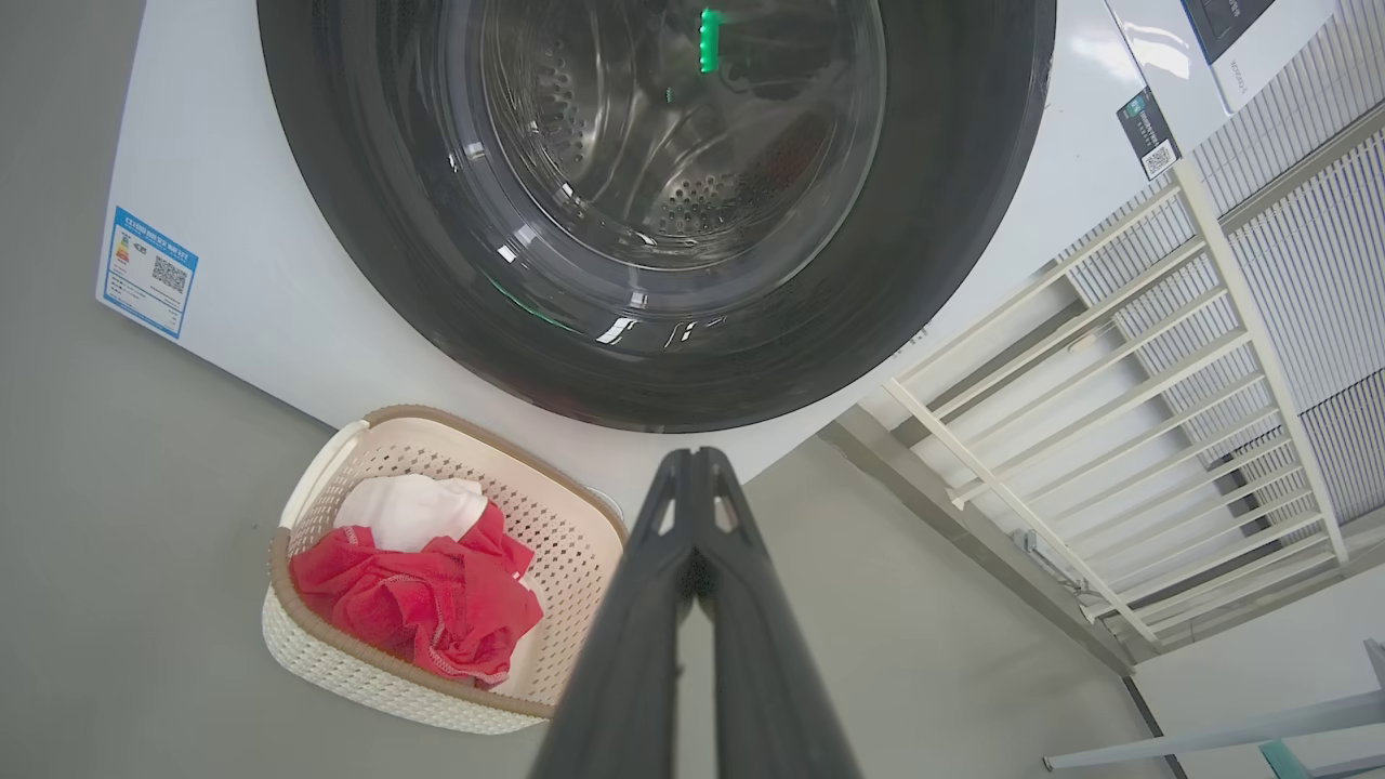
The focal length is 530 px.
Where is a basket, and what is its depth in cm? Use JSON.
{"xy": [411, 439], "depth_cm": 49.1}
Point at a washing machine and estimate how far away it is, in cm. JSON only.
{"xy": [593, 223], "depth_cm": 45.3}
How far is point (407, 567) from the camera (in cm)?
39.8
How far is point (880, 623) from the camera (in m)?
1.106
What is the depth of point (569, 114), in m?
0.414
